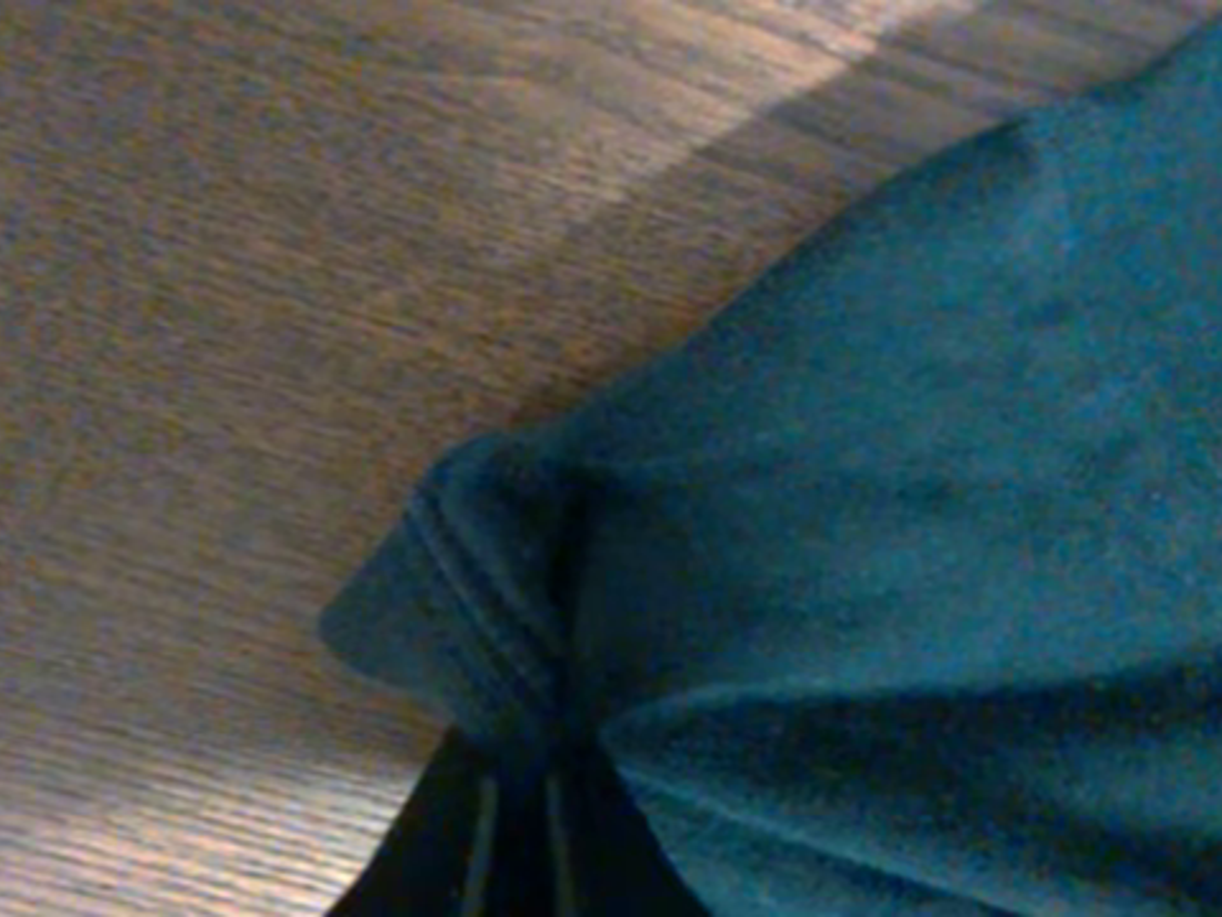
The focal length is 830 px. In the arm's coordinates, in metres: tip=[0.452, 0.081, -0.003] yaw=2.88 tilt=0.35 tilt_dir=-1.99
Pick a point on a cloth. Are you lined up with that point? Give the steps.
Cloth: at (899, 569)
Spot straight below the gripper: (512, 735)
Gap right in the image ≈ 0.047 m
Gap up in the image ≈ 0.020 m
Image right, in the arm's axes = (cos(yaw), sin(yaw)) = (cos(2.88), sin(2.88)) = (-0.966, 0.259)
Image up, in the arm's axes = (-sin(yaw), cos(yaw)) = (-0.259, -0.966)
Move = gap right × image right + gap up × image up = 0.047 × (-0.966, 0.259) + 0.020 × (-0.259, -0.966) = (-0.051, -0.007) m
New position = tip + move = (0.452, 0.081) + (-0.051, -0.007) = (0.401, 0.074) m
Length of the move = √((-0.051)² + (-0.007)²) = 0.051 m
Lined up (within 0.02 m)? 0.051 ≥ 0.02, so no
